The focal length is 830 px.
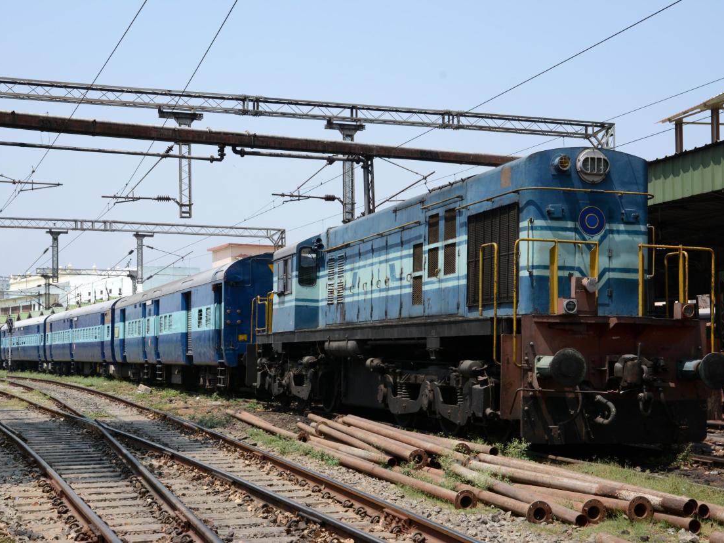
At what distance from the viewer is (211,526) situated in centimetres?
724

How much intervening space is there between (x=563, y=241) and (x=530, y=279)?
0.61m

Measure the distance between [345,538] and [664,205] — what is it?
13.1 meters

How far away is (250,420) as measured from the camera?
48.9 feet

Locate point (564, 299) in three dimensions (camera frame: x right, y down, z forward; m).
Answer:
(2.37, 0.33, 9.70)

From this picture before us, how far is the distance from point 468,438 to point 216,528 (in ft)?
15.5

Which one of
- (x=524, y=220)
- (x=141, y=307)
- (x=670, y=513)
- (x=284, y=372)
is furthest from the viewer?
(x=141, y=307)

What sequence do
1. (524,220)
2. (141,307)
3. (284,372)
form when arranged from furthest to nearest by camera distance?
(141,307)
(284,372)
(524,220)

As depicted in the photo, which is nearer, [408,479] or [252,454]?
[408,479]

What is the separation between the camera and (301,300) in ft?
54.5

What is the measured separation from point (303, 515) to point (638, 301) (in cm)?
535

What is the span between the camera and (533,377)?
31.3 ft

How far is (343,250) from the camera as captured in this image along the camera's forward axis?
15607 mm

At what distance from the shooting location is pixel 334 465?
34.3 ft

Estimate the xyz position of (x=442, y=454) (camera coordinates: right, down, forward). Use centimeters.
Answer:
(92, 207, 944)

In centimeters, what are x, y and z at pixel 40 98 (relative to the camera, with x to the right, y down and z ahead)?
(-819, -442, 2132)

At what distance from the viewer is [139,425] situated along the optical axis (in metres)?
15.6

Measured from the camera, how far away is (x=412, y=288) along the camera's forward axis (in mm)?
12843

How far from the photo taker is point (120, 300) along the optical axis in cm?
3297

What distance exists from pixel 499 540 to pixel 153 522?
10.4 ft

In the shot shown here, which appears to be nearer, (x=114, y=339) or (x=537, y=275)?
(x=537, y=275)

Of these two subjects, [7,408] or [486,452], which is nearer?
[486,452]

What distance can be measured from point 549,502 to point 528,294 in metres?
3.52
